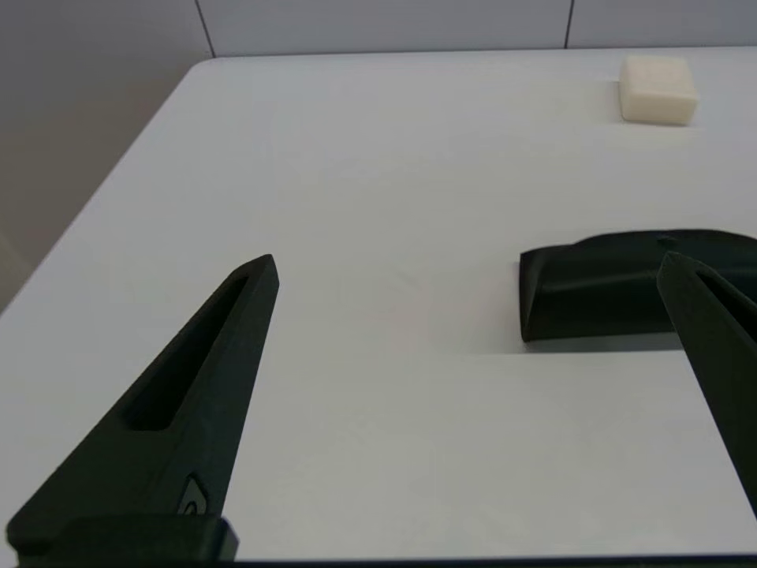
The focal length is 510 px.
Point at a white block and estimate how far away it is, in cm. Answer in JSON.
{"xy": [658, 87], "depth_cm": 44.3}
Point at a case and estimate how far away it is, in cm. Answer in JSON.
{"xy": [633, 285], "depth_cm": 27.3}
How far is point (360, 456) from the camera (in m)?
0.248
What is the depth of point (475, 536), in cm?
22.1
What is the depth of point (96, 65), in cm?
58.9
